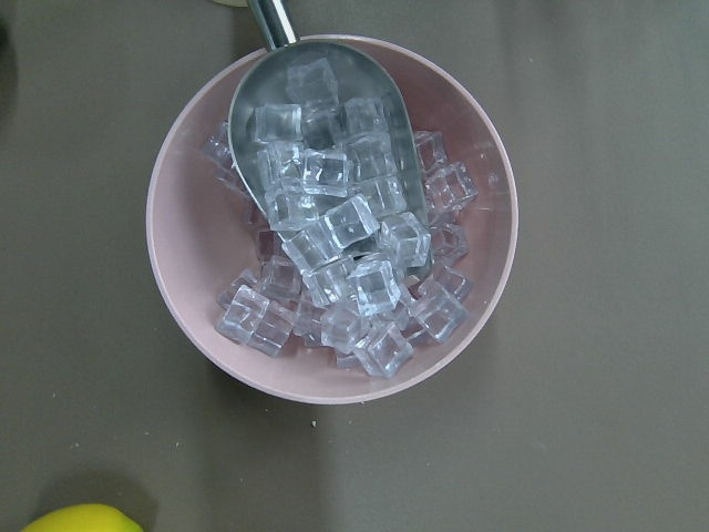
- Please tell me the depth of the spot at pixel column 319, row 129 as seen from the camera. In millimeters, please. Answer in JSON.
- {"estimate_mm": 290}
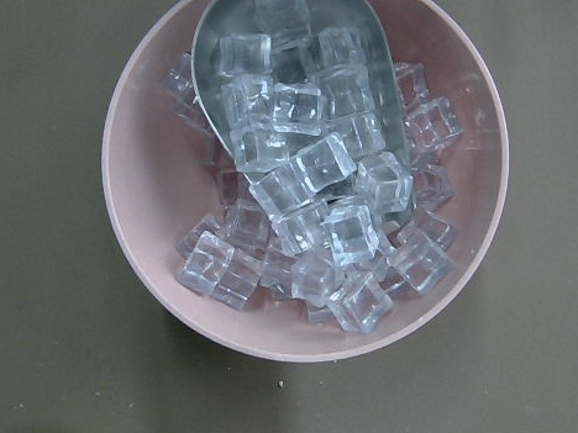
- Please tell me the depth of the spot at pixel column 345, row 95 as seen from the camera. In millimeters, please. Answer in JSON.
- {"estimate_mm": 288}
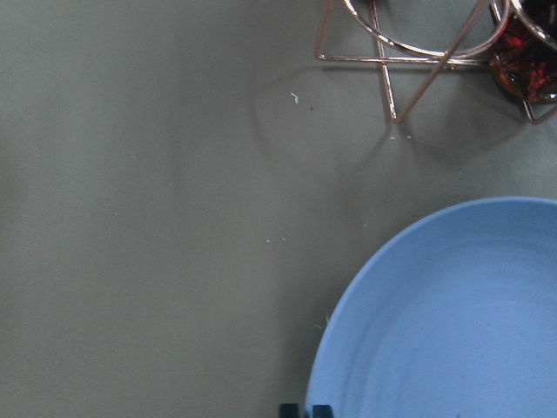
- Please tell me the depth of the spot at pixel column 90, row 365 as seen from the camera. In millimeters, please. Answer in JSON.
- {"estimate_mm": 179}
